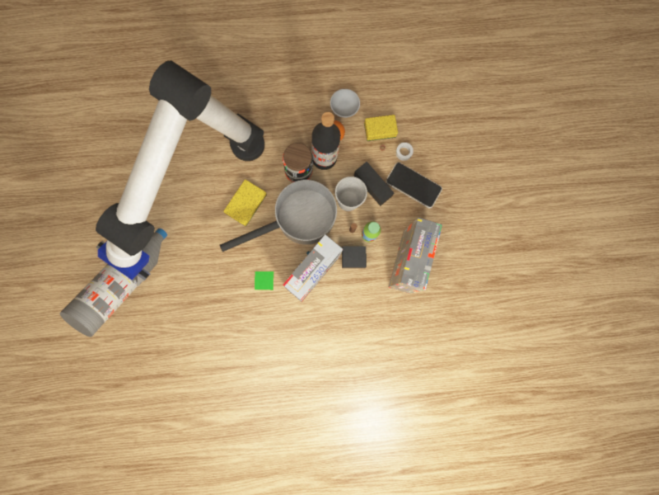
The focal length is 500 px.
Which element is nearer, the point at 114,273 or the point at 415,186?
the point at 114,273

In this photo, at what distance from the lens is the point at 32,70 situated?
1.49m

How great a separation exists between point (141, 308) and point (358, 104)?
86.4cm

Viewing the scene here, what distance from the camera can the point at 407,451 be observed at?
138.7cm

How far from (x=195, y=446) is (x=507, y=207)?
1122 millimetres

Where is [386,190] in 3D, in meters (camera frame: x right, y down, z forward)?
(0.165, -0.162, 1.440)

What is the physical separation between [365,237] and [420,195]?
0.717 feet

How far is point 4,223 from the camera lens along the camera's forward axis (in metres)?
1.43

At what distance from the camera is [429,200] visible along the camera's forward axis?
1479 mm

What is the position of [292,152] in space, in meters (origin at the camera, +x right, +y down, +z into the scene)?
(-0.101, -0.256, 1.345)

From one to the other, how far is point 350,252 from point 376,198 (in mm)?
177

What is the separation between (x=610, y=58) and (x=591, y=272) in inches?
26.92

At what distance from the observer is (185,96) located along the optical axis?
899 millimetres

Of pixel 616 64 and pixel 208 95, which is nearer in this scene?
pixel 208 95

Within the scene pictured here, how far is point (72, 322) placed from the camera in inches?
44.95

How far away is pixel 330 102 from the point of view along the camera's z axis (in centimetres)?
148.8

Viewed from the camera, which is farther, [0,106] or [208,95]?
[0,106]

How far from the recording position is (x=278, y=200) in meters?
1.37

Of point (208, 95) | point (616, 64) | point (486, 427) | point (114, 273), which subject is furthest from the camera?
point (616, 64)

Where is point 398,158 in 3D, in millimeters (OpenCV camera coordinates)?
(206, -265, 1501)

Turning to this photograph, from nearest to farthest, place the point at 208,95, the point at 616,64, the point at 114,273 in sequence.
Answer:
the point at 208,95 → the point at 114,273 → the point at 616,64

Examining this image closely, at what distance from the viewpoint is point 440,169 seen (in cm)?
150.2

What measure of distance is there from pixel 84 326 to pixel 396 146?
97.0cm
